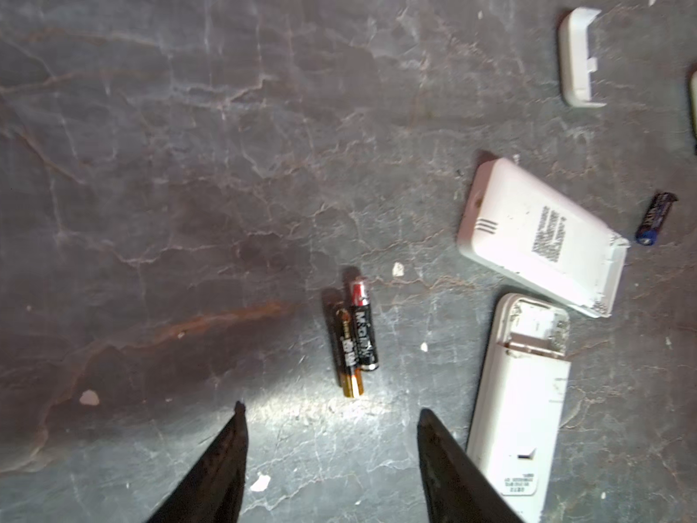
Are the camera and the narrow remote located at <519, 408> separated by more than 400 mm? no
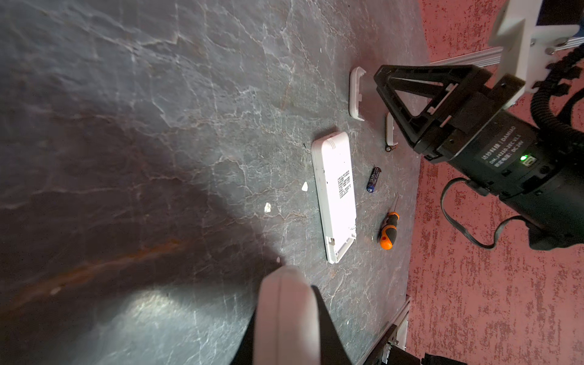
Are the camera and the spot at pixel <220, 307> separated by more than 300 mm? no
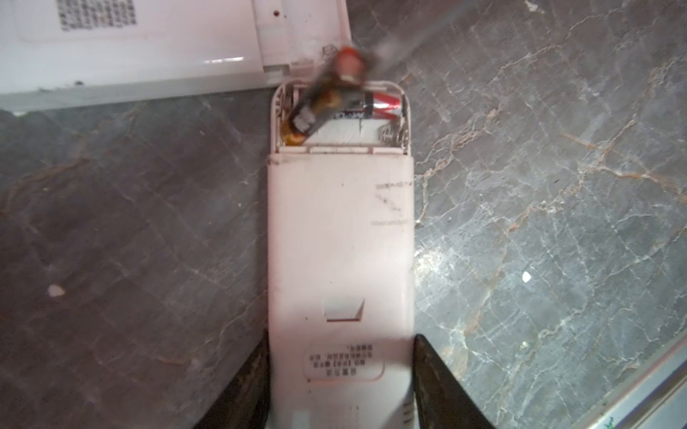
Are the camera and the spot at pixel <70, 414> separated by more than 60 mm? yes
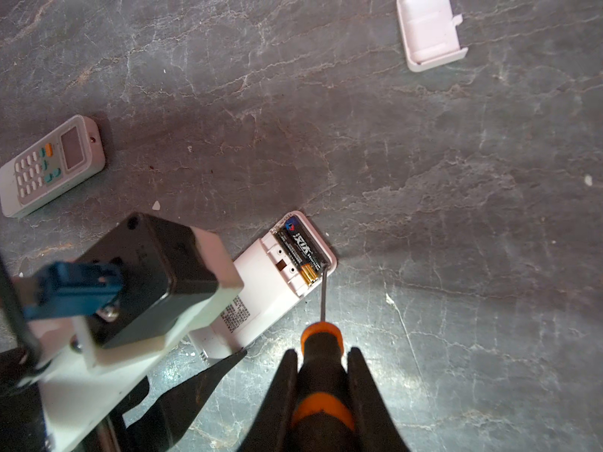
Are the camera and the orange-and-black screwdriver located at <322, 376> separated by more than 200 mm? no
